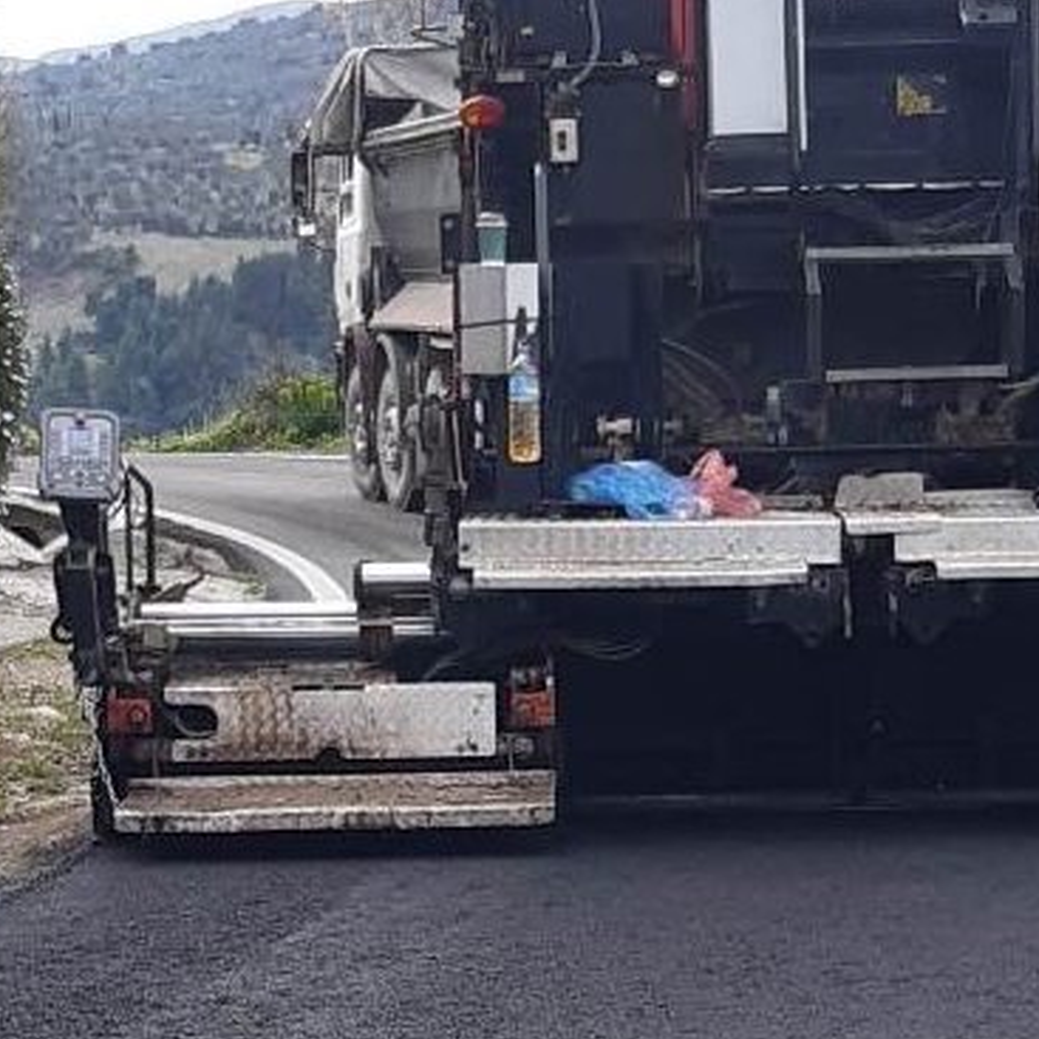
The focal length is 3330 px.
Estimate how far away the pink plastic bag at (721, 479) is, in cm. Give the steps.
Edges: (702, 454), (750, 518)
True size ≈ 19.5 cm
Size in the image = √((750 - 702)² + (518 - 454)²) = 80 px
Depth = focal length × true size / size in the image = 3330 × 19.5 / 80 = 811.7 cm
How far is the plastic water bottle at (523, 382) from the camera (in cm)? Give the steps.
Edges: (523, 317), (523, 465)
True size ≈ 35.8 cm
Size in the image = 465 - 317 = 148 px
Depth = focal length × true size / size in the image = 3330 × 35.8 / 148 = 805.5 cm
